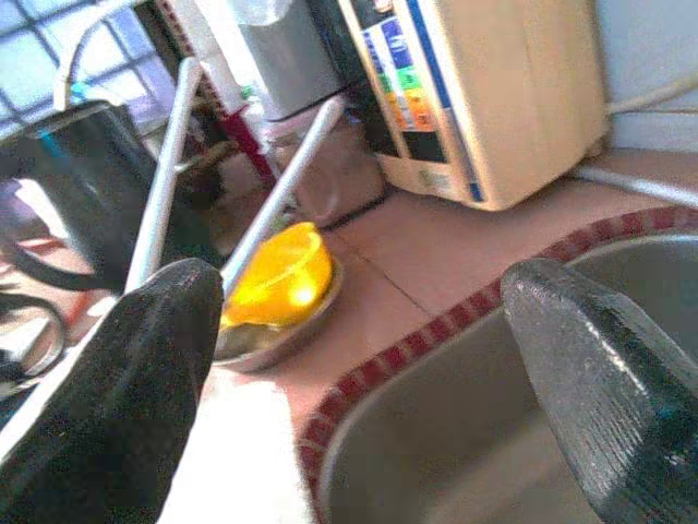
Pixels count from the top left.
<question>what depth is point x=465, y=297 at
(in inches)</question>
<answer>13.3 in</answer>
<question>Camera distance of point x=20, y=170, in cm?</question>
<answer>50.0 cm</answer>
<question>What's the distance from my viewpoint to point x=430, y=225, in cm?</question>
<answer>46.1 cm</answer>
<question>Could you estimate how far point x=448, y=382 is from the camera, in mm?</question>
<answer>331 mm</answer>
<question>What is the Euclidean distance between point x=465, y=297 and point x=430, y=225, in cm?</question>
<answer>13.9 cm</answer>
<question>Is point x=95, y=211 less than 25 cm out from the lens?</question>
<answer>no</answer>
